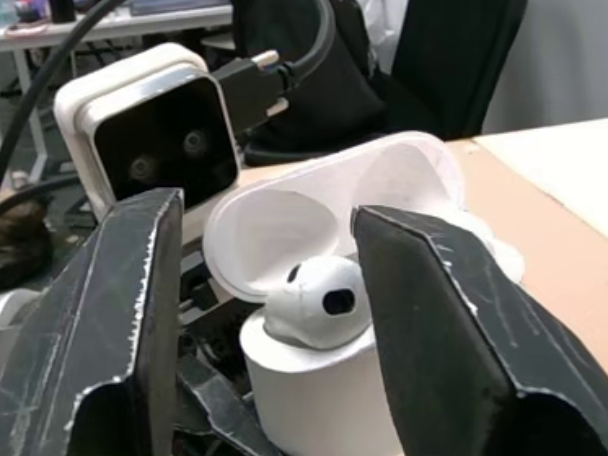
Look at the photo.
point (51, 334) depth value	0.062 metres
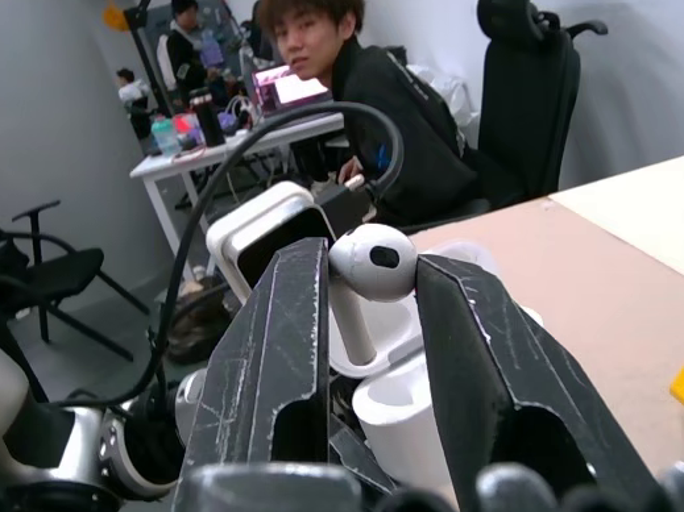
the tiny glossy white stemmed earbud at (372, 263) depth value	0.099 metres
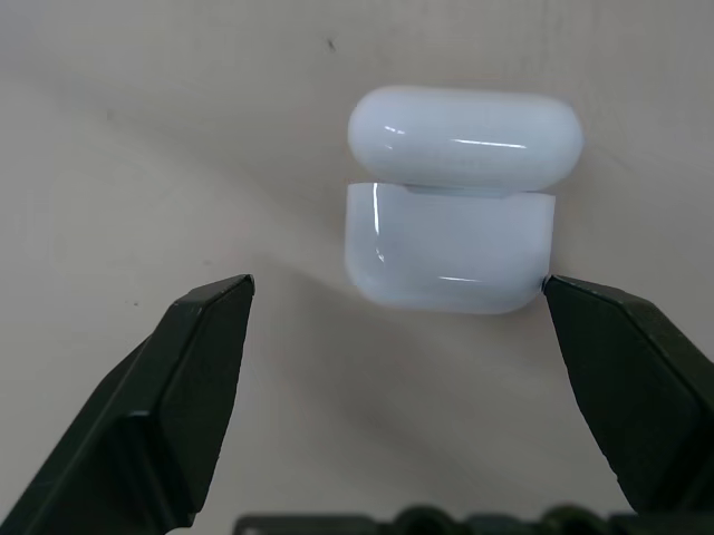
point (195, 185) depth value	0.117 metres
